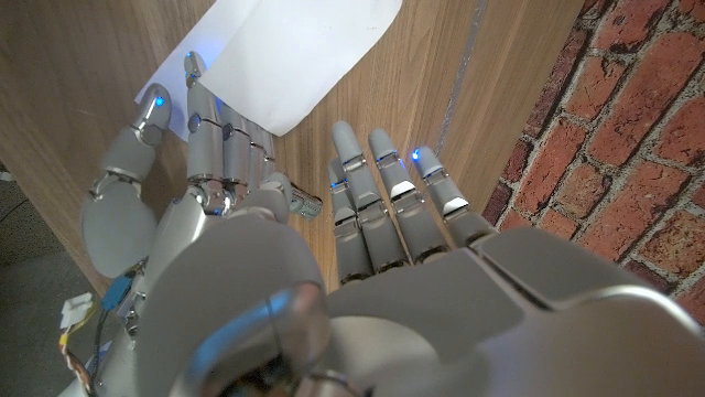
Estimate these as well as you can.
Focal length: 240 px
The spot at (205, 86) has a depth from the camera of 0.178 meters.
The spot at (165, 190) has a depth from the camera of 0.234 meters.
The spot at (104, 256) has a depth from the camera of 0.157 meters.
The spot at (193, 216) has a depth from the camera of 0.160 meters.
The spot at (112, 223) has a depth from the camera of 0.157 meters.
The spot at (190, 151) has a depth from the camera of 0.171 meters.
